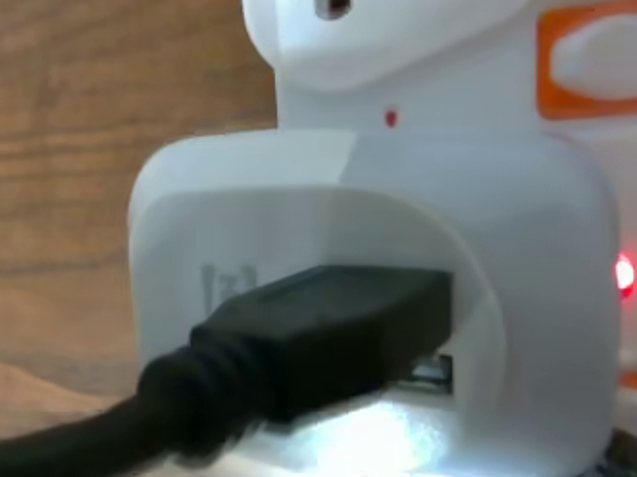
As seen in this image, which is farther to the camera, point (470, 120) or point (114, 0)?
point (114, 0)

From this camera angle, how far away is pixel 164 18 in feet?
0.495

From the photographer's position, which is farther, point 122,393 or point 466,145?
point 122,393

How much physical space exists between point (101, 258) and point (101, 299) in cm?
1.2

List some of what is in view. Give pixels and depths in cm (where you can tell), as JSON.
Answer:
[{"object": "small red light", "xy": [626, 274]}, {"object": "orange-framed switch", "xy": [620, 60], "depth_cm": 9.5}, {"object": "white adapter", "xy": [382, 225], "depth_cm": 7.4}]

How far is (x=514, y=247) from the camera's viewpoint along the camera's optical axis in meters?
0.072

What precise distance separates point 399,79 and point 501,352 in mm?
50

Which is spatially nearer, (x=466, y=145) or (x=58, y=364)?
(x=466, y=145)

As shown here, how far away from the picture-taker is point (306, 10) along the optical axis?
107 mm

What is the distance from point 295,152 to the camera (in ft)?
0.266

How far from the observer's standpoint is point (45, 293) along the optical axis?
0.180 meters

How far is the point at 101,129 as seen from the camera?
16.3 centimetres

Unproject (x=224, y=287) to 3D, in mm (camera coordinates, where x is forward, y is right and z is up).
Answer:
(84, -13, -7)

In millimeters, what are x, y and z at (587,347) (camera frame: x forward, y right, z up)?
(74, 29, -12)

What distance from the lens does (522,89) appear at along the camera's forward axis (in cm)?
9.9

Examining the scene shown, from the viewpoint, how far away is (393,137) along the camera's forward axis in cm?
8.3

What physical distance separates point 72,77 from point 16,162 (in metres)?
0.034
